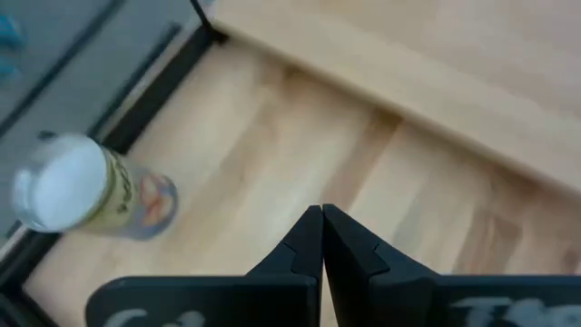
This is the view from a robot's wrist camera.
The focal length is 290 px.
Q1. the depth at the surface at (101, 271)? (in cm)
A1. Approx. 28.3 cm.

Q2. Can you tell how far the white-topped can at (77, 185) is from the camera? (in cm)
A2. Approx. 20.5 cm.

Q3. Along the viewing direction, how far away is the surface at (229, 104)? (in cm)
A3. Approx. 31.3 cm.

